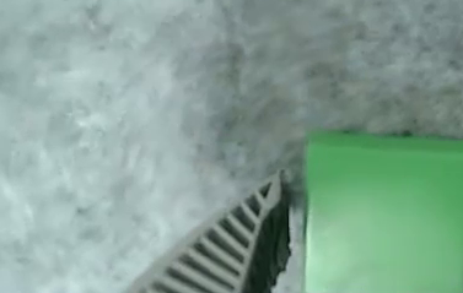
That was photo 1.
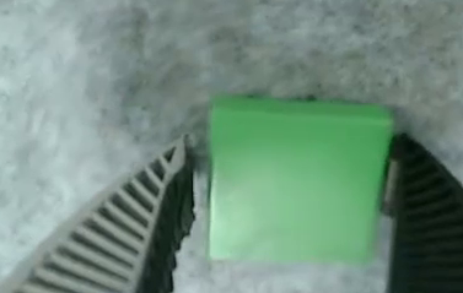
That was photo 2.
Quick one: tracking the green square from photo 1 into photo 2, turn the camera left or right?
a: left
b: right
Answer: a
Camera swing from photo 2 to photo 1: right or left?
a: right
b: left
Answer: b
